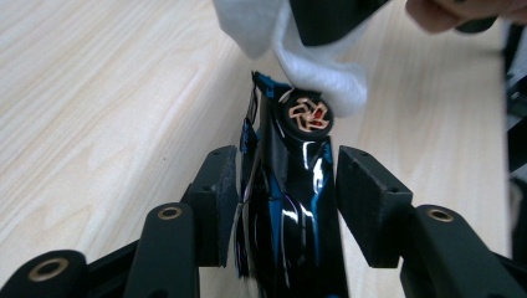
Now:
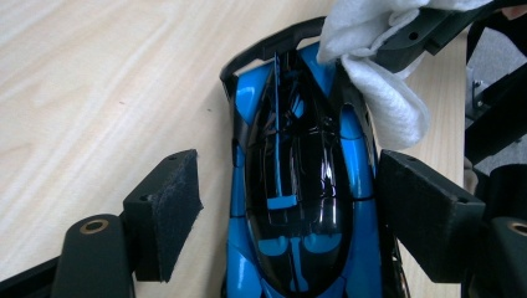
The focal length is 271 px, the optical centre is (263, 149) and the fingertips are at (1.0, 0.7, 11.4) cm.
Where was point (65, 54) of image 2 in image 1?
[111, 114]
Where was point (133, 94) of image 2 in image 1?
[175, 149]
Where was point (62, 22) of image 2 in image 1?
[106, 83]
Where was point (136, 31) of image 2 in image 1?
[172, 84]
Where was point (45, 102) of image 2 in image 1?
[99, 163]
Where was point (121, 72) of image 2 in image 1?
[162, 127]
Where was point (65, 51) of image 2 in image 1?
[111, 111]
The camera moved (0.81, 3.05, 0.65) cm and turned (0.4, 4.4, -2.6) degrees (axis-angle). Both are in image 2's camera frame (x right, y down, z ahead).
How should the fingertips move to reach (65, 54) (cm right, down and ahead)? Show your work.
Match in image 1: (111, 114)
Lens distortion: small
Without the rotation = (111, 114) rotated by (-0.4, -4.4, 2.6) degrees = (84, 107)
Parallax in y = 107 − 54 = 53 px
Pixels from centre = 107 − 149 = -42 px
Depth = (focal length × move down − pixels from centre × move ahead) / parallax = (271 × 3.05 − (-42) × 0.65) / 53 = (826.55 − (-27.3)) / 53 = 853.85 / 53 = 16.1 cm
Right of the camera = (x − centre x) × depth / focal length = (65 − 263) × 16.1 / 271 = -11.8 cm
Down from the camera = (y − centre y) × depth / focal length = (54 − 149) × 16.1 / 271 = -5.6 cm
From the fingertips = (right, down, depth) − fingertips = (-11.8, -5.6, 16.1) − (1.0, 0.7, 11.4) = (-12.8, -6.3, 4.7) cm
Between the fingers? no
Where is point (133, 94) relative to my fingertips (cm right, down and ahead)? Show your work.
Match in image 1: (175, 149)
Lens distortion: small
Without the rotation = (175, 149) rotated by (-0.4, -4.4, 2.6) degrees = (151, 146)
Parallax in y = 146 − 94 = 52 px
Pixels from centre = 146 − 149 = -3 px
Depth = (focal length × move down − pixels from centre × move ahead) / parallax = (271 × 3.05 − (-3) × 0.65) / 52 = (826.55 − (-1.95)) / 52 = 828.5 / 52 = 15.9 cm
Right of the camera = (x − centre x) × depth / focal length = (133 − 263) × 15.9 / 271 = -7.6 cm
Down from the camera = (y − centre y) × depth / focal length = (94 − 149) × 15.9 / 271 = -3.2 cm
From the fingertips = (right, down, depth) − fingertips = (-7.6, -3.2, 15.9) − (1.0, 0.7, 11.4) = (-8.6, -3.9, 4.5) cm
Between the fingers? no
